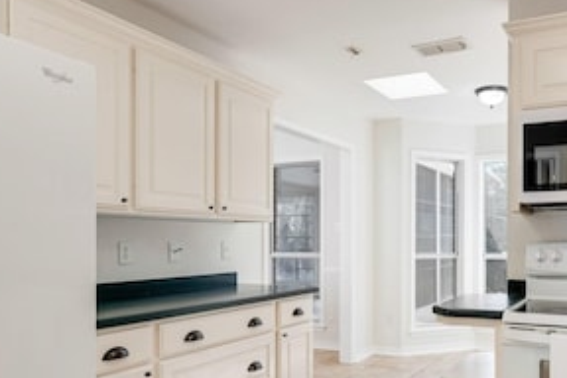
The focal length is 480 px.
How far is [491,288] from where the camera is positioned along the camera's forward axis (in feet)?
16.7

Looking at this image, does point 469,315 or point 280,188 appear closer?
point 469,315

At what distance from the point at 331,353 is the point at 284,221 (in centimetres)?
154

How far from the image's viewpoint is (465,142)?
514 cm

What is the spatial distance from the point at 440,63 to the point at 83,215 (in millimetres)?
2622

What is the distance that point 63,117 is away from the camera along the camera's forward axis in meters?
1.79

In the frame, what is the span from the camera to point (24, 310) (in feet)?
5.38

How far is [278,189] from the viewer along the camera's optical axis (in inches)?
221

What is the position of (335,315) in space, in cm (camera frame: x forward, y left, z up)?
(517, -61, -139)

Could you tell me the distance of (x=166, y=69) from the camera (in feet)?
8.92

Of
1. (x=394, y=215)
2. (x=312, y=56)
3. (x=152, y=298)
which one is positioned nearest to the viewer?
(x=152, y=298)

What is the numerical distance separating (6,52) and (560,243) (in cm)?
221

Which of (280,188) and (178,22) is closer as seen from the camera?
(178,22)

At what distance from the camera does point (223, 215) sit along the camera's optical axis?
297 centimetres

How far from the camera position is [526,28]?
6.97 feet

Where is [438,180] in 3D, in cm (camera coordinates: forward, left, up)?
(521, -177, 10)

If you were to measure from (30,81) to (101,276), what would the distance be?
1.26 meters

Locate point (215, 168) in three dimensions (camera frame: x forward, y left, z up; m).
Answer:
(2.93, 0.32, 0.10)

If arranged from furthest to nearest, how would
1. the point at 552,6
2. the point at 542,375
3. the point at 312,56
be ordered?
1. the point at 312,56
2. the point at 552,6
3. the point at 542,375

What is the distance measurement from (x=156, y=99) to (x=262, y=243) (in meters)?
1.53

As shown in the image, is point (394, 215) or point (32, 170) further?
point (394, 215)

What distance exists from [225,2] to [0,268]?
6.14ft

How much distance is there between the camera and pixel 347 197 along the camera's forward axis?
4884 millimetres
